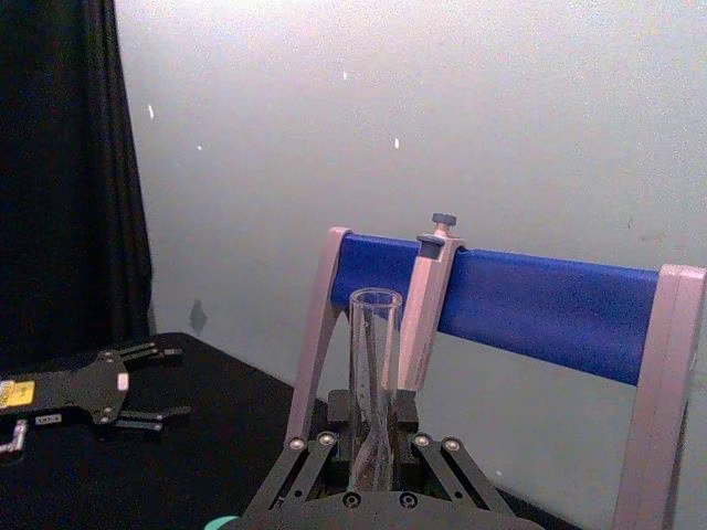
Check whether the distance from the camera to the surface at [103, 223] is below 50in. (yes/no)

yes

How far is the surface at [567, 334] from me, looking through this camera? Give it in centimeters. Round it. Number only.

28

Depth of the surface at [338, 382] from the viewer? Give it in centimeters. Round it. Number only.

62

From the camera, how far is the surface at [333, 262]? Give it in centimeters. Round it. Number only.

42

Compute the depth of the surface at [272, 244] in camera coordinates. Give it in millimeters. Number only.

681

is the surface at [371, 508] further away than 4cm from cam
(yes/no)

yes

